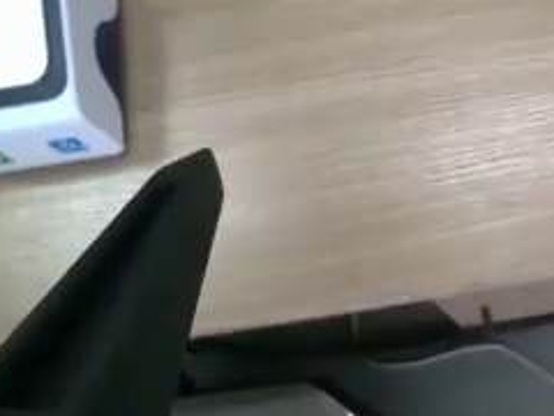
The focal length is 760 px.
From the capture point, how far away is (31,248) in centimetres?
48.7

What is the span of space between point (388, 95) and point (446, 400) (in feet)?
2.594

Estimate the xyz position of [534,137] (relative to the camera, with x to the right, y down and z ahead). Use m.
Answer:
(0.149, -0.041, 0.418)

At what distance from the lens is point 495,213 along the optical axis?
0.415m

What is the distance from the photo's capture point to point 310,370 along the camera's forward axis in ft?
3.872

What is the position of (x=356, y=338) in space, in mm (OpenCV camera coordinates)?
(127, 203, 1177)

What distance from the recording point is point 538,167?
16.26 inches

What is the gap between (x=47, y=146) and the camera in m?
0.468

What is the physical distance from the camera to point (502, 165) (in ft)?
1.376

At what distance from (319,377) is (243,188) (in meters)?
0.750

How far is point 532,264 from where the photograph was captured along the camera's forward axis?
0.404 metres

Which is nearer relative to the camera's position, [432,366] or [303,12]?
[303,12]

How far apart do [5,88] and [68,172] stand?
0.066 metres

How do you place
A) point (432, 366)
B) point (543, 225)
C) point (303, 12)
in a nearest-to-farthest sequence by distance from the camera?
point (543, 225) → point (303, 12) → point (432, 366)

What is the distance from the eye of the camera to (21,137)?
1.496ft

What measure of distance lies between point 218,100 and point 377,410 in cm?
79.0

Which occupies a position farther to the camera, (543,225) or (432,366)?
(432,366)

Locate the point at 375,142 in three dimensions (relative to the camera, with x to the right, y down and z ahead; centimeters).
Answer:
(5.9, -3.9, 44.3)

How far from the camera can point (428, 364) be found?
1.141m

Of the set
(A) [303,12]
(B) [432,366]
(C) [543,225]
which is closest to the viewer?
(C) [543,225]

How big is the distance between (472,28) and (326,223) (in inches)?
5.75

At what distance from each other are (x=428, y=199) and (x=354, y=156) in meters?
0.051
